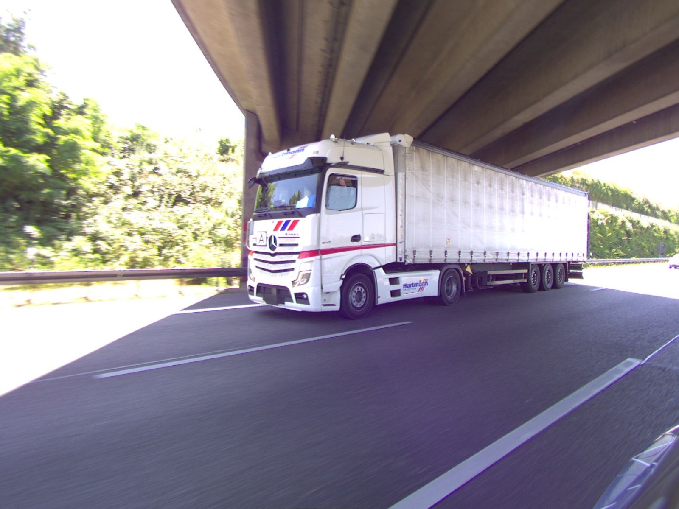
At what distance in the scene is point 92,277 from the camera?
10.9m

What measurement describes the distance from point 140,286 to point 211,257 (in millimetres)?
3093

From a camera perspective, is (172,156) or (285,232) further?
(172,156)

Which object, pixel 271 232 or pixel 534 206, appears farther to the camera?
pixel 534 206

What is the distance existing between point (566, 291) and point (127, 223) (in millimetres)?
16847

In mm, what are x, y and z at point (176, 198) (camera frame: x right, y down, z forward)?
(-8151, -2678, 20498)

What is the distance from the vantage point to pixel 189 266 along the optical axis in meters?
15.2

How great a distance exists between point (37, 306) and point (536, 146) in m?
17.0

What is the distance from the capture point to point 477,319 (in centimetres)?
917

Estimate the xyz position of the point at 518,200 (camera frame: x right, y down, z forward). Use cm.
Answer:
(586, -171, 1434)

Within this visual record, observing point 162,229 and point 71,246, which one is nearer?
point 71,246

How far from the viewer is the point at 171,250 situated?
16.7 meters

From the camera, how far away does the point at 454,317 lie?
9249 millimetres

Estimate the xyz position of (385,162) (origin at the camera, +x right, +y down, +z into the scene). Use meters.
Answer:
(1.01, -1.97, 9.46)

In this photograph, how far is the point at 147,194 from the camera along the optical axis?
747 inches

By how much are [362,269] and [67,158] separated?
40.2ft

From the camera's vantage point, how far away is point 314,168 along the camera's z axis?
8.90m

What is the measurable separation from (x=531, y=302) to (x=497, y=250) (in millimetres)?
1878

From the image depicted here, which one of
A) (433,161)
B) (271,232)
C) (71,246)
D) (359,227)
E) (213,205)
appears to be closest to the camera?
(359,227)

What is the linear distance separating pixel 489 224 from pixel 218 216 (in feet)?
40.9

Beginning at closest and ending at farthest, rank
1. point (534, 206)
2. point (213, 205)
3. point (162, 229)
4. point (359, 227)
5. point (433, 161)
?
point (359, 227), point (433, 161), point (534, 206), point (162, 229), point (213, 205)

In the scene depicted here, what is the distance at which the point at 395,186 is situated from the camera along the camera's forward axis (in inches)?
385

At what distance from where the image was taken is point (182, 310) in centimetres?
934
